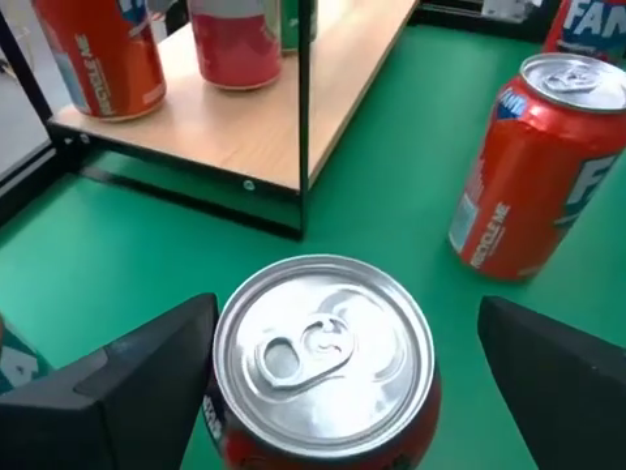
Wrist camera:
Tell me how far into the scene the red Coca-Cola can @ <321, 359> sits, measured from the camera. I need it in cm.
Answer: 9.9 centimeters
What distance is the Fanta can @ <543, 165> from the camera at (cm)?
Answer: 20.1 centimeters
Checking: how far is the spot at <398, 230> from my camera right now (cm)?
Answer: 29.9 centimeters
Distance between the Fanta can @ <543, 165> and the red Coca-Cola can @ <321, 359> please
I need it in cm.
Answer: 16.2 centimeters
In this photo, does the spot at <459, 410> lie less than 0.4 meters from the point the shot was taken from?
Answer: yes
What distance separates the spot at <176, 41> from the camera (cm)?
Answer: 39.6 centimeters
